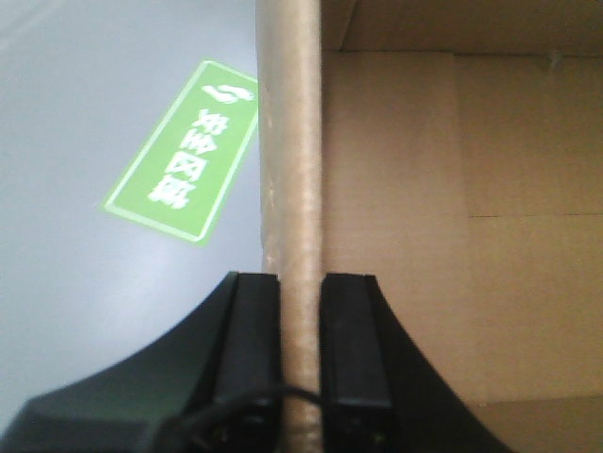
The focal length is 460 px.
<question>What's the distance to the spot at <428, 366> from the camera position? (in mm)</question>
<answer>84</answer>
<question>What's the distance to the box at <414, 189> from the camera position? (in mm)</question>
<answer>327</answer>
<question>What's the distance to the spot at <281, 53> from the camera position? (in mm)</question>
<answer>123</answer>
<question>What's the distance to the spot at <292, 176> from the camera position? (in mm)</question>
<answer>115</answer>
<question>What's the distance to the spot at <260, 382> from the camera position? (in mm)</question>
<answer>81</answer>
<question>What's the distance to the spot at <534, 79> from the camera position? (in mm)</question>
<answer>378</answer>
